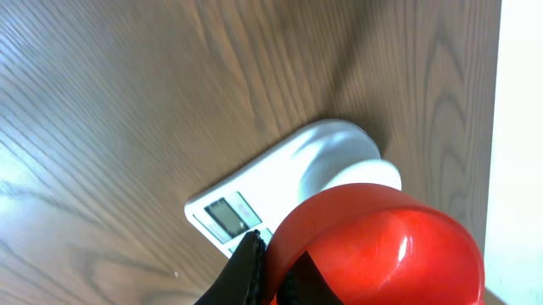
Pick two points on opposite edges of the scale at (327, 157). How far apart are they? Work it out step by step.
Actual size ~ 21.5 cm
Edges: (191, 223), (377, 147)
Size in pixels = sqrt((377 - 191)**2 + (223 - 147)**2) = 201 px
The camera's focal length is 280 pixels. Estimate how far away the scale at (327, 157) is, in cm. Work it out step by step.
Distance = focal length * actual size / size in pixels = 280 * 21.5 / 201 = 30.0 cm
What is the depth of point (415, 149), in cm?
41.2
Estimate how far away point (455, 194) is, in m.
0.528
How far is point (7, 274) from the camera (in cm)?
25.4
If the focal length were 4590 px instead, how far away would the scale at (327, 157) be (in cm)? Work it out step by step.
Distance = focal length * actual size / size in pixels = 4590 * 21.5 / 201 = 491.0 cm
